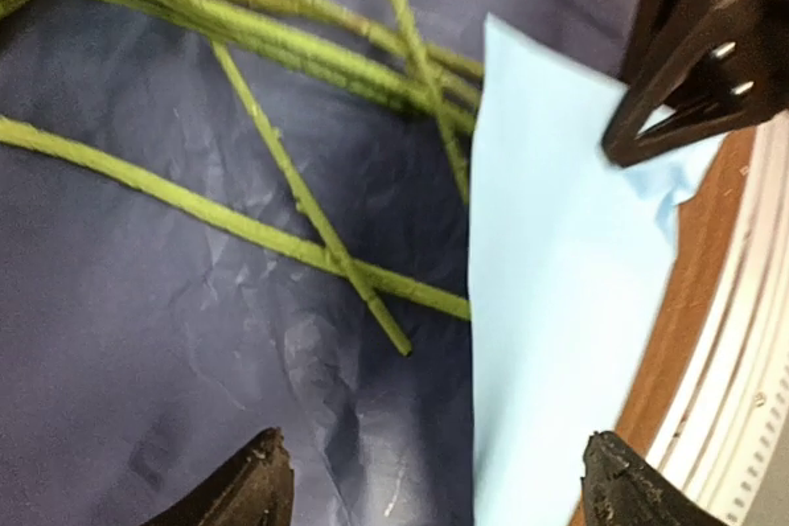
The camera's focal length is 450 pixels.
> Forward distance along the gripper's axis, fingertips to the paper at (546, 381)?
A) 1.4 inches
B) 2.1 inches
B
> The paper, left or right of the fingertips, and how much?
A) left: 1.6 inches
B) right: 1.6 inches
B
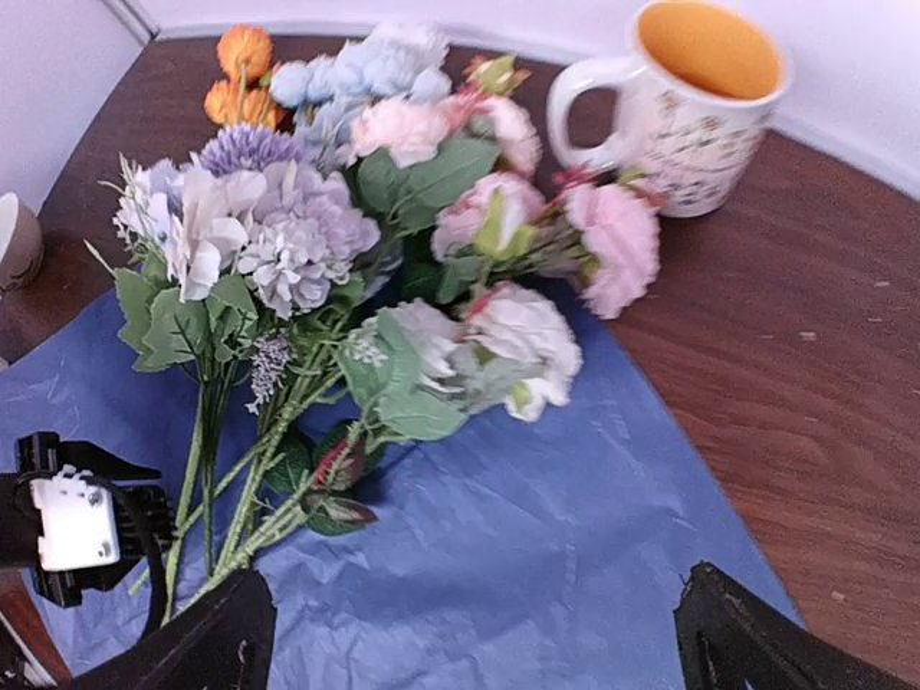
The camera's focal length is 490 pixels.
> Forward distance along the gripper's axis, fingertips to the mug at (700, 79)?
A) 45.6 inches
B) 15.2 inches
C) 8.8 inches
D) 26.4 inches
C
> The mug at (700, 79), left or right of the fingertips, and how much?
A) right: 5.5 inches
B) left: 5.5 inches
A
